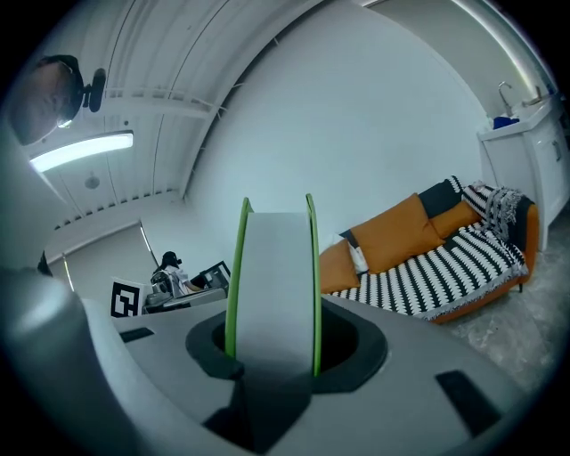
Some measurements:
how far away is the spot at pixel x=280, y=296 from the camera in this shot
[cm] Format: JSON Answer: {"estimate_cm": 7.5}
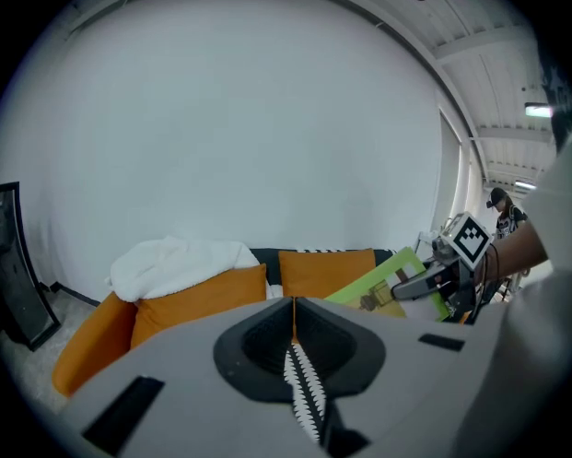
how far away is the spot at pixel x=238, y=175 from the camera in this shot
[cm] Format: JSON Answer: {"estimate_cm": 55.2}
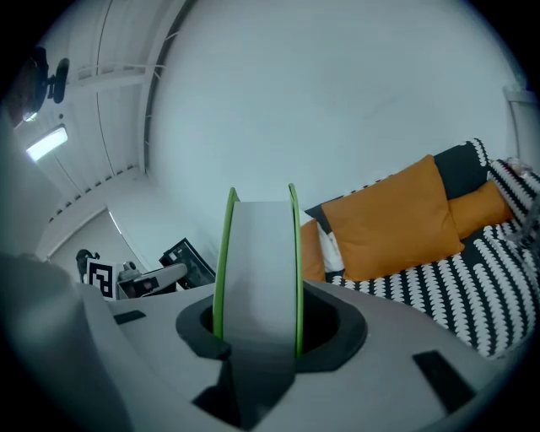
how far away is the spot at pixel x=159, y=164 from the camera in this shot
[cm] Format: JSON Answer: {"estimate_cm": 156.2}
